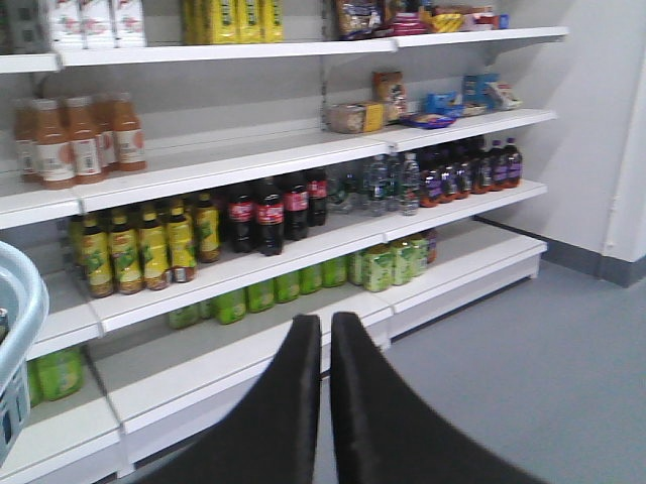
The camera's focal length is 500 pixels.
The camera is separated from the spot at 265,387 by 83 mm.
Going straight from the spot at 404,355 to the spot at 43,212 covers 1188 mm.
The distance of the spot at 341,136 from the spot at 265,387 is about 1614 mm.
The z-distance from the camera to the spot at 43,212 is 1031 mm.
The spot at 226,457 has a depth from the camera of 63 mm.
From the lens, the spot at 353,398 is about 80 mm away.
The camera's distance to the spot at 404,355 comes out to 1711 mm.
